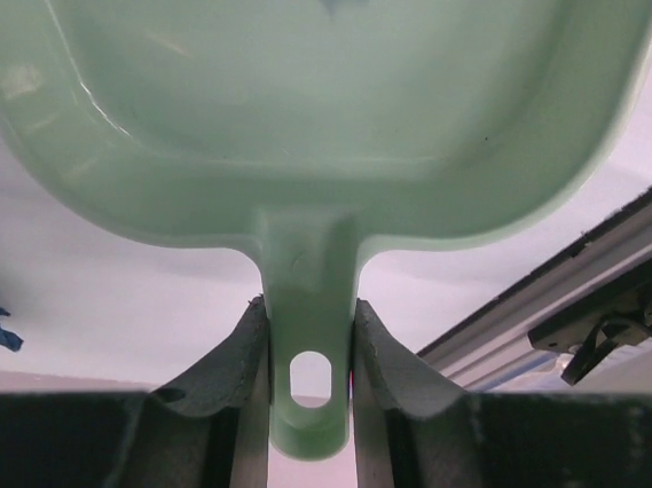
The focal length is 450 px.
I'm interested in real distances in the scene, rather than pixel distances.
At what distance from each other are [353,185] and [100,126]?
75mm

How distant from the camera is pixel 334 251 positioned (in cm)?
12.0

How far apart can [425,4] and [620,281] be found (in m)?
0.210

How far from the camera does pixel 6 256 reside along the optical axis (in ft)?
0.654

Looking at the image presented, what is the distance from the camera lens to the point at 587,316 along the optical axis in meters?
0.268

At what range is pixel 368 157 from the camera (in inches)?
5.35

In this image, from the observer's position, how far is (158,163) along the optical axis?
0.131 meters

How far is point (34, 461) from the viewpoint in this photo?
3.3cm

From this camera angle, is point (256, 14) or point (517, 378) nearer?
point (256, 14)

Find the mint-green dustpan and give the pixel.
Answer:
(296, 109)

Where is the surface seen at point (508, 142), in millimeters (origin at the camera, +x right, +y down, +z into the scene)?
(52, -29, 127)

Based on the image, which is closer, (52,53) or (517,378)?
(52,53)

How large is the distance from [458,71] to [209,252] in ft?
0.441

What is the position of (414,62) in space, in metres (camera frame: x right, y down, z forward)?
(0.025, -0.052, 0.127)

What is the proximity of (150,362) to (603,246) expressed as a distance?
0.293m

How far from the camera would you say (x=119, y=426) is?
3.5 cm

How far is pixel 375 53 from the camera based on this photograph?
12.5 centimetres

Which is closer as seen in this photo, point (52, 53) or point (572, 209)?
point (52, 53)
